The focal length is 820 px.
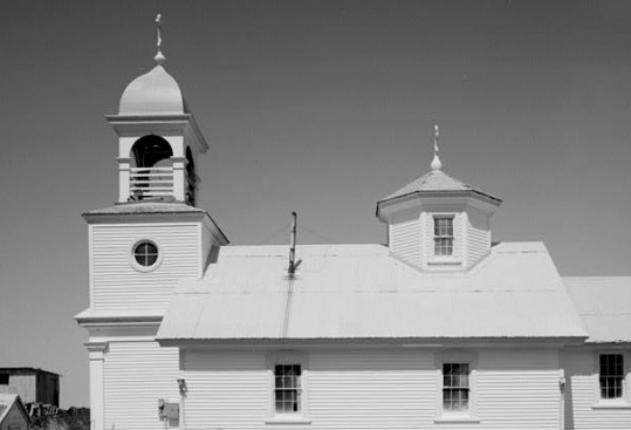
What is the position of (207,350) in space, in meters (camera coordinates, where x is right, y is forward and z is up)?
(-2.95, 22.28, -3.73)

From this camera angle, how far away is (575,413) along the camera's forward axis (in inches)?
899

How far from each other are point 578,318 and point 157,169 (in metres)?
13.8

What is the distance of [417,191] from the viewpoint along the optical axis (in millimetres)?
24922

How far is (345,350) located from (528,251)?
24.4ft

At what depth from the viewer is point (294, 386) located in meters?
22.3

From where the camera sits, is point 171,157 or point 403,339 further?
point 171,157

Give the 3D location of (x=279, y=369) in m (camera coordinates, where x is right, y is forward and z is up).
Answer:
(-1.00, 22.44, -4.28)

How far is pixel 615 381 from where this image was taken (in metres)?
23.4

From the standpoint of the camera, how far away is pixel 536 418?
2156cm

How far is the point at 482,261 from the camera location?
83.2ft

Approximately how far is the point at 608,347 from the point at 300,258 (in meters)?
9.74

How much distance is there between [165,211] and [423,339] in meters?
8.98

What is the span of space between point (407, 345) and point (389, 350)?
59 cm

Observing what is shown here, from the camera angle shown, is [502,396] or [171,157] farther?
[171,157]

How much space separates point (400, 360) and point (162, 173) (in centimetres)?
1005

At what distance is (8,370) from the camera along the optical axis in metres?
36.9

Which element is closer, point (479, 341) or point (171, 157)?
point (479, 341)

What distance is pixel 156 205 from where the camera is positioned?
84.1 ft

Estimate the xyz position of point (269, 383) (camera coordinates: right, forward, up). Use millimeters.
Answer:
(-1247, 22142, -4614)

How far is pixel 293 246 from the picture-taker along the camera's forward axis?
25600mm
